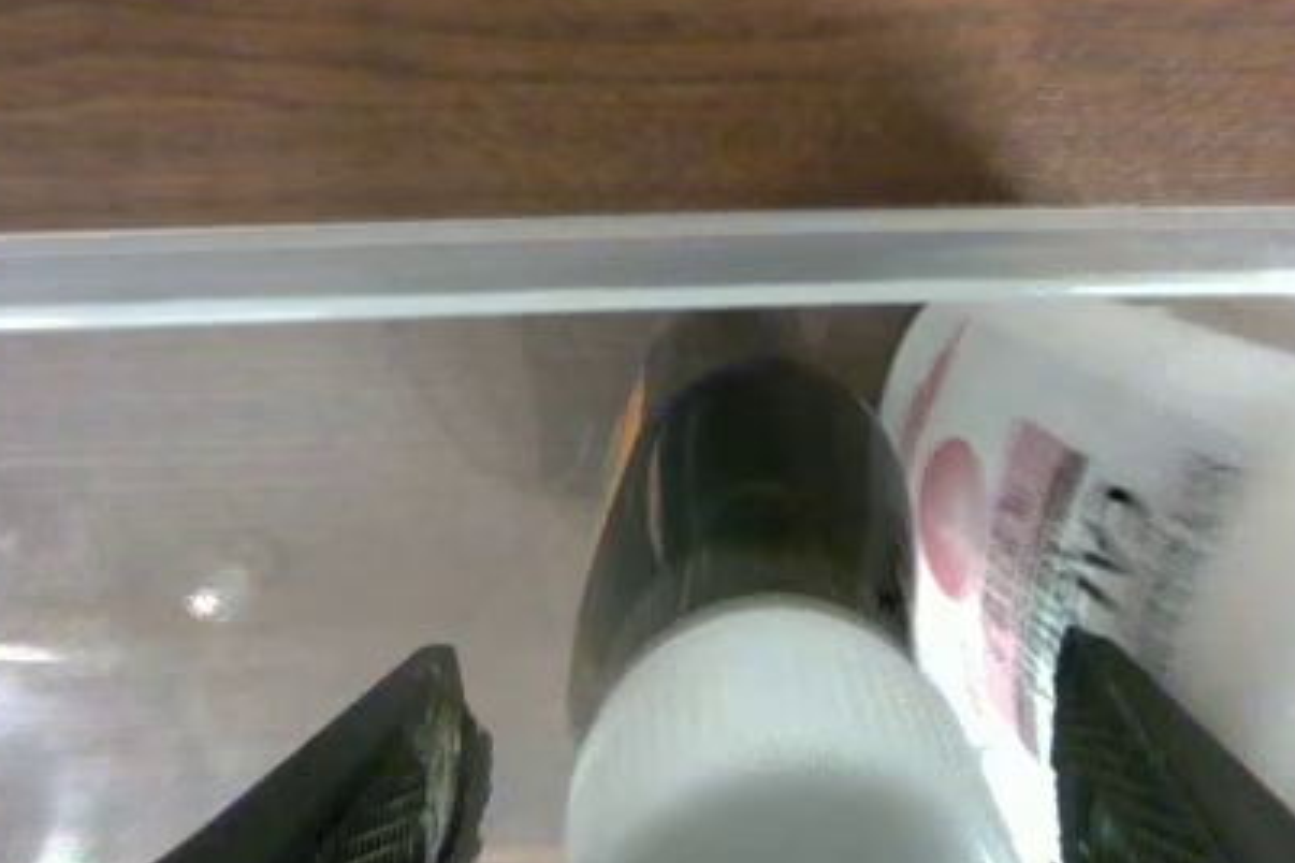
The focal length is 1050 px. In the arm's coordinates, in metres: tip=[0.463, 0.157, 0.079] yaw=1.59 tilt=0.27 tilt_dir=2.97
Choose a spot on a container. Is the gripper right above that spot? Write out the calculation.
Container: at (130, 471)
Going straight down, the gripper lands at: (716, 705)
Offset right in the picture ≈ -0.096 m
Offset up in the picture ≈ -0.004 m
Picture right, in the arm's axes = (cos(yaw), sin(yaw)) = (cos(1.59), sin(1.59)) = (-0.019, 1.000)
Picture up, in the arm's axes = (-sin(yaw), cos(yaw)) = (-1.000, -0.019)
Move = offset right × picture right + offset up × picture up = -0.096 × (-0.019, 1.000) + (-0.004) × (-1.000, -0.019) = (0.006, -0.096) m
New position = tip + move = (0.463, 0.157) + (0.006, -0.096) = (0.469, 0.061) m
Distance to move = √(0.006² + (-0.096)²) = 0.096 m
Lined up (within 0.02 m)? 0.096 ≥ 0.02, so no
